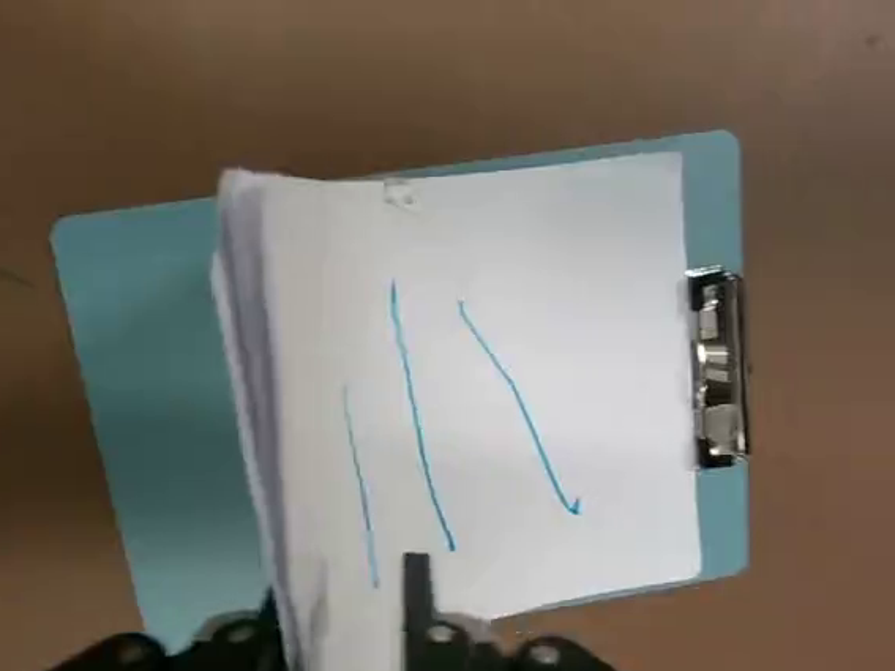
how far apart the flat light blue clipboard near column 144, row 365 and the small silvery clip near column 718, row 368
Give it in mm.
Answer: 272 mm
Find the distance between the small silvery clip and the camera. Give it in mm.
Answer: 298 mm
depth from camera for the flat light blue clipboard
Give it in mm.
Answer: 274 mm
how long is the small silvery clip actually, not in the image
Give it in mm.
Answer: 100 mm
